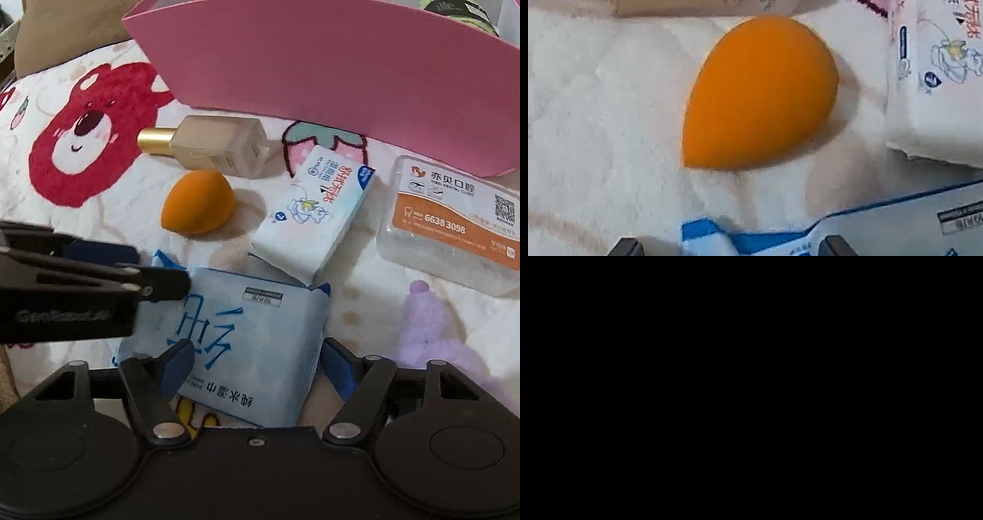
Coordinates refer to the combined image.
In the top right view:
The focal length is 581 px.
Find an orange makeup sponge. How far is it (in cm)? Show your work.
Pixel: (759, 97)
Endpoints: (751, 169), (775, 15)
Apparent size = sqrt((775 - 751)**2 + (169 - 15)**2) = 156 px
Actual size ~ 4.6 cm
Depth = focal length * actual size / apparent size = 581 * 4.6 / 156 = 17.1 cm
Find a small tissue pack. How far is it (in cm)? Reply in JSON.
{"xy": [949, 48], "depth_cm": 18.9}
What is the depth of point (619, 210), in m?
0.167
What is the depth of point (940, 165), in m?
0.193
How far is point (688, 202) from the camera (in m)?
0.173
